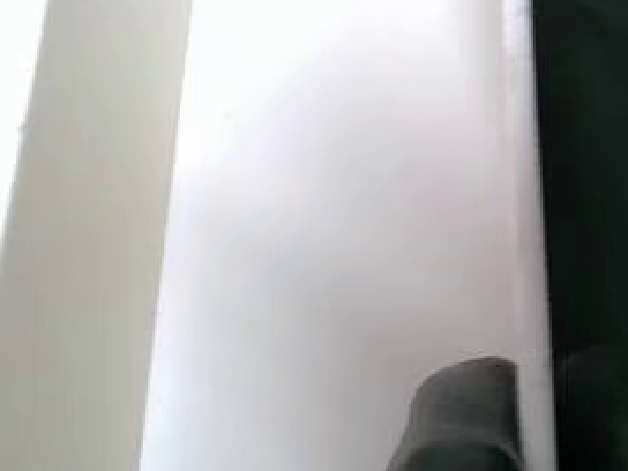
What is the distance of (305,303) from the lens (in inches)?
5.87

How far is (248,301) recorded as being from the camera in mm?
153

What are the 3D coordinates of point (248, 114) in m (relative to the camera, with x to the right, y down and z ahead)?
(-0.011, -0.022, 0.176)

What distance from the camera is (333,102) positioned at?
171mm

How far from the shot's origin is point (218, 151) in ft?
0.568

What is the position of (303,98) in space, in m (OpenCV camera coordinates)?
(-0.001, -0.024, 0.174)

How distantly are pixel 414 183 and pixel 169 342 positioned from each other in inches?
1.84

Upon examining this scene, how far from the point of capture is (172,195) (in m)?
0.171

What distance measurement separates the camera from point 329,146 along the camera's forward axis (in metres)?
0.166

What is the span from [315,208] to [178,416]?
4.0 cm

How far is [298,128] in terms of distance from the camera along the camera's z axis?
170mm

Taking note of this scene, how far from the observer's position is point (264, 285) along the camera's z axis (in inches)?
6.06

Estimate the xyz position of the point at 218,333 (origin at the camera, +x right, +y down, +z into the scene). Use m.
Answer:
(-0.014, 0.015, 0.151)

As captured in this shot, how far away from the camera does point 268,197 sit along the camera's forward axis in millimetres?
164
